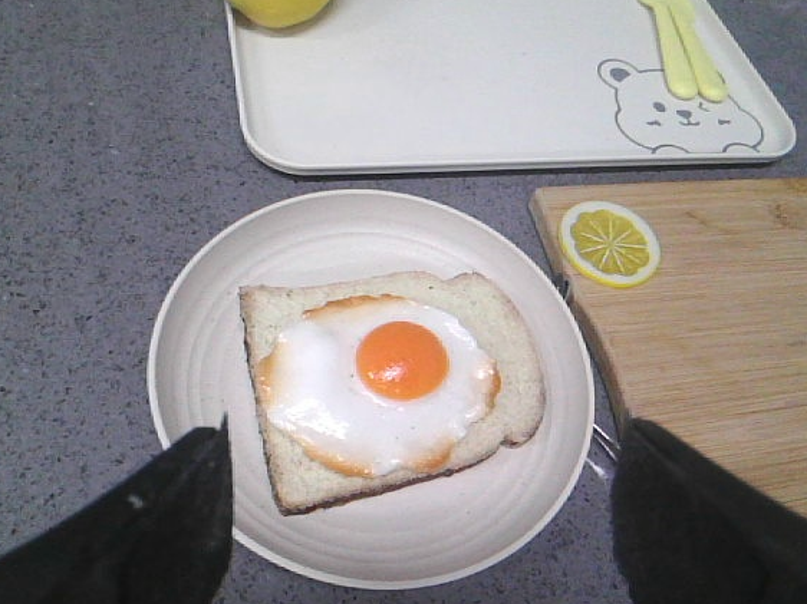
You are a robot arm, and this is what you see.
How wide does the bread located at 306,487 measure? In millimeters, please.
Roughly 132 millimeters.
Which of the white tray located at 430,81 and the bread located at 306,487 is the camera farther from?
The white tray is more distant.
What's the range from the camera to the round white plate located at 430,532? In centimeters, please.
29.4 centimeters.
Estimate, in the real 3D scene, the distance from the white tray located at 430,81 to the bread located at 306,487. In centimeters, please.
It comes to 29.2 centimeters.
